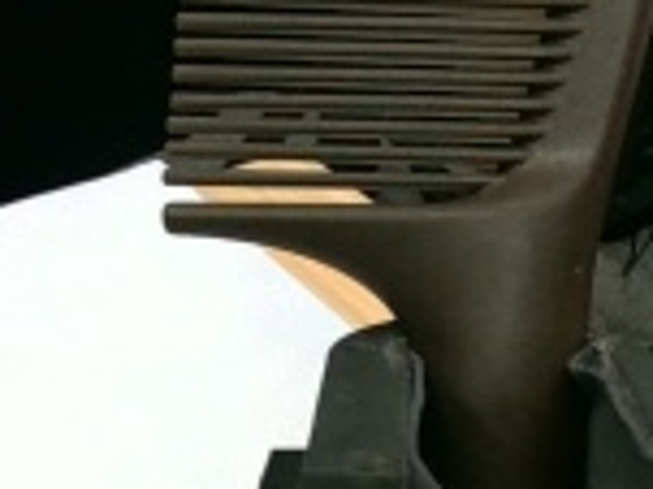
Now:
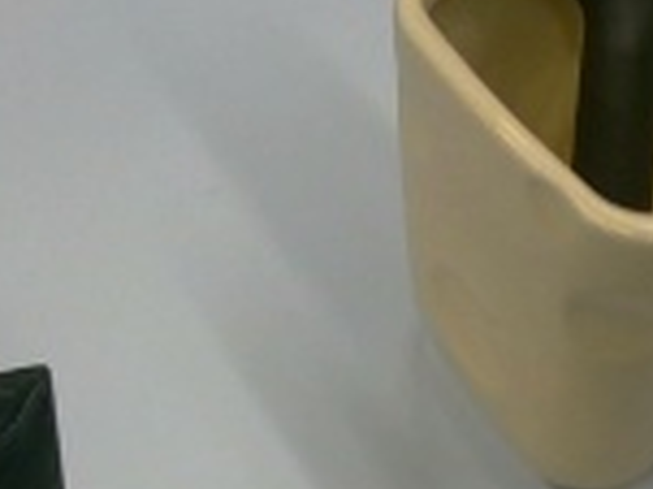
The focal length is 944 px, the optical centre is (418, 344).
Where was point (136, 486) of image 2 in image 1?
out of view
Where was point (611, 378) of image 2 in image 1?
out of view
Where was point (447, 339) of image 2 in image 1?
out of view
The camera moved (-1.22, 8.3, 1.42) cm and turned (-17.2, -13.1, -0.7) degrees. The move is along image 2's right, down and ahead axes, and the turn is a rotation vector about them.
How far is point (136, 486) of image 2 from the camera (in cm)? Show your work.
Same point in image 1: out of view, so can't triangulate
Depth by eye ≈ 24.4 cm
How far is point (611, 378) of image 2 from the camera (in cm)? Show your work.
Same point in image 1: out of view, so can't triangulate
Depth by eye ≈ 17.8 cm
